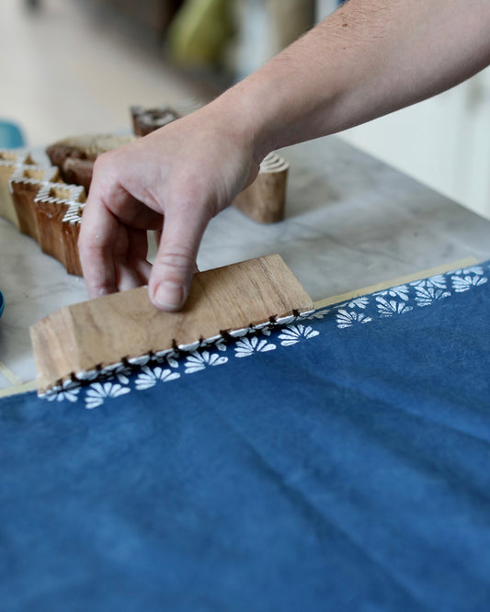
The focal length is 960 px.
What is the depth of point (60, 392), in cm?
54.6
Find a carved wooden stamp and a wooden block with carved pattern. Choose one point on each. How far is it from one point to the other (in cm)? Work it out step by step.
Carved wooden stamp: pixel (157, 330), depth ≈ 55.8 cm
Wooden block with carved pattern: pixel (266, 192), depth ≈ 73.6 cm
Gap in the image plane ≈ 12.2 cm
Depth gap = 73.6 − 55.8 = 17.8 cm
Distance = √(gap in the image plane² + depth gap²) = √(12.2² + 17.8²) = 21.6 cm
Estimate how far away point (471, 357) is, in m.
0.57
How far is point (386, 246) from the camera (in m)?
0.72
